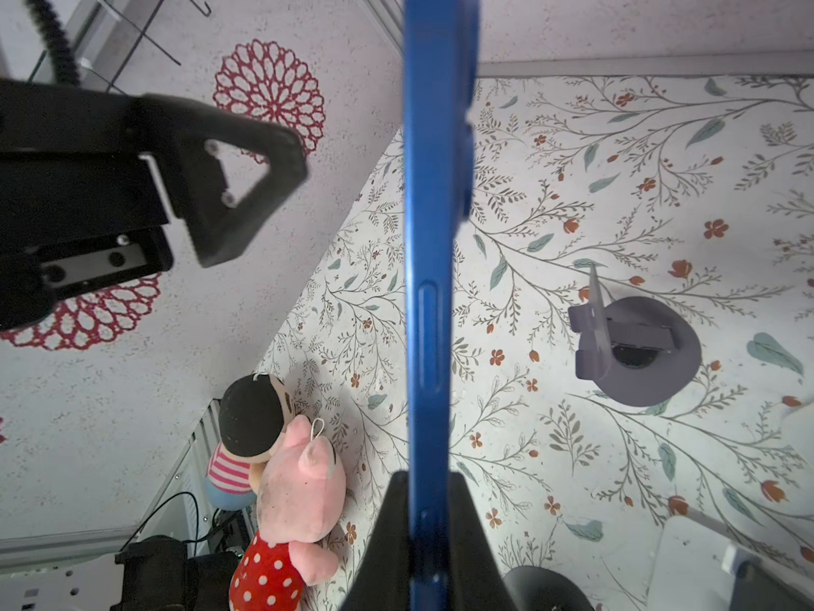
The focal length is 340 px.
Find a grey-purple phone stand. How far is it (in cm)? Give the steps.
Location: (637, 355)
Endpoints: (603, 392), (654, 299)
Span in the image = sqrt((654 - 603)^2 + (392 - 299)^2) = 106 px
True span: about 8.5 cm
Depth = focal length * true span / span in the image = 340 * 8.5 / 106 = 27.3 cm
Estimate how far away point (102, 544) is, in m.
0.627
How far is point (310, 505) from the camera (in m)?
0.349
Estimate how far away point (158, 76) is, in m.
0.452
